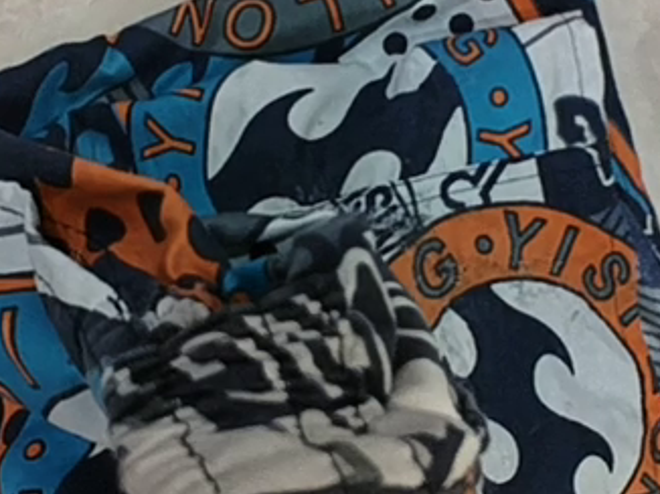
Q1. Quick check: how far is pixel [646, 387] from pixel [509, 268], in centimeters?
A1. 7.6 centimeters

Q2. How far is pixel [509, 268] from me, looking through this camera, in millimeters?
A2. 247 millimeters

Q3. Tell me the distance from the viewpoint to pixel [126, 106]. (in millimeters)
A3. 236 millimeters

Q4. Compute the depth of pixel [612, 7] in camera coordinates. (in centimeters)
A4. 27.8 centimeters

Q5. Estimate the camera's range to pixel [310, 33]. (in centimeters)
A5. 24.5 centimeters

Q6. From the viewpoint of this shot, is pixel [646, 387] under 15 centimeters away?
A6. No

